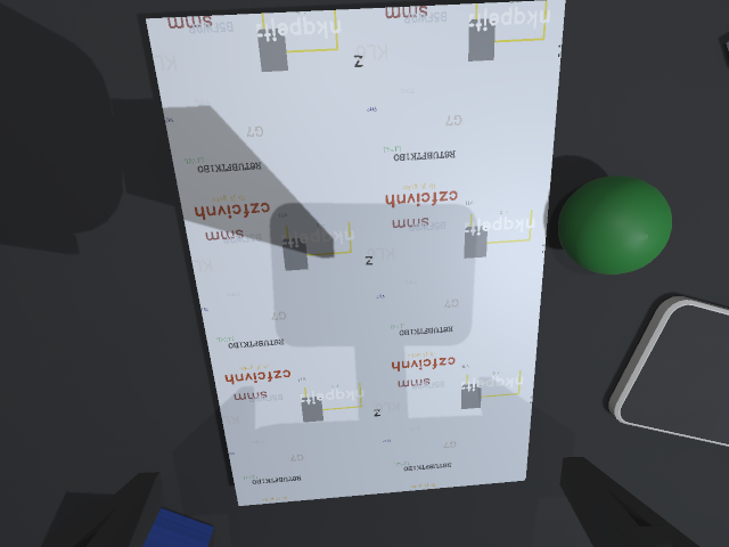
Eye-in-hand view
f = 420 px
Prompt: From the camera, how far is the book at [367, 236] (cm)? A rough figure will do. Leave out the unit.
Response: 17

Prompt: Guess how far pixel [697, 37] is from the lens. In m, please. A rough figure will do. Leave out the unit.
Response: 0.17

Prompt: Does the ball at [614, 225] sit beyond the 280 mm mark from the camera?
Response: No.

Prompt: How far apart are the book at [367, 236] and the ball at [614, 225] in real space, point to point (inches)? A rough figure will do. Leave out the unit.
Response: 4

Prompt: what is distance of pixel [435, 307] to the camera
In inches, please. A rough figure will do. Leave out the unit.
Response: 7

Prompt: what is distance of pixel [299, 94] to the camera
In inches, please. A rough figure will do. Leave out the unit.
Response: 6

